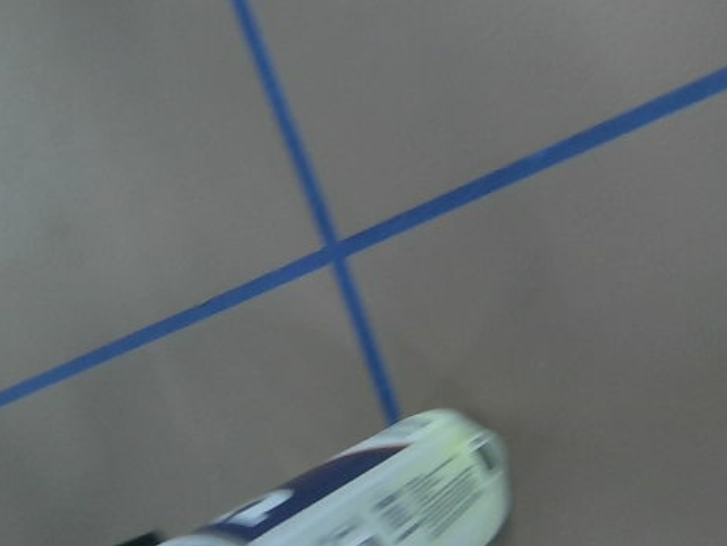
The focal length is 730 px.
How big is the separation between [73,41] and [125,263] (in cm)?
15.1

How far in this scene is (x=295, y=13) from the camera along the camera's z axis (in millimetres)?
428

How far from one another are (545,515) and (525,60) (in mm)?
243

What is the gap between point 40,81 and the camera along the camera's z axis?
492 millimetres

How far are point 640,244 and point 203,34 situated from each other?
0.929 ft

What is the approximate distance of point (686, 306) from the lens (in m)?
0.366

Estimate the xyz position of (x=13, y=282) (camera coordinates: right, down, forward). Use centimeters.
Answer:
(-24.6, 0.7, 51.0)

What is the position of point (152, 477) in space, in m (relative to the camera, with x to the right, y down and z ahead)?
(-0.139, 0.135, 0.480)

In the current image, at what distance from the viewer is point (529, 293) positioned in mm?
391

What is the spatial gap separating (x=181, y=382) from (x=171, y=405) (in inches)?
0.71

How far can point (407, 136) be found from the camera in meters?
0.409

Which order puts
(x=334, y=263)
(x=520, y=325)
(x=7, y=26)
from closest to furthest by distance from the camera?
1. (x=520, y=325)
2. (x=334, y=263)
3. (x=7, y=26)

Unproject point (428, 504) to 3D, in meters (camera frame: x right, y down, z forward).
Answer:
(0.028, 0.098, 0.309)

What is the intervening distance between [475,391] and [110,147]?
0.281 metres

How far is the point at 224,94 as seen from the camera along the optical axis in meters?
0.446

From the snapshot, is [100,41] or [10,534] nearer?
[100,41]

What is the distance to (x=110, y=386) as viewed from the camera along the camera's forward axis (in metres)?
0.488

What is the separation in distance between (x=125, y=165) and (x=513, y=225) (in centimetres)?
25.2

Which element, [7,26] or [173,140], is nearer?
[173,140]

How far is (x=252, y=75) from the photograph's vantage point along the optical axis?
1.440ft

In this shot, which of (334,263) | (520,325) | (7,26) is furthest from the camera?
(7,26)

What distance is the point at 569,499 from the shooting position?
0.390 meters

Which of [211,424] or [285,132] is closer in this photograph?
[285,132]
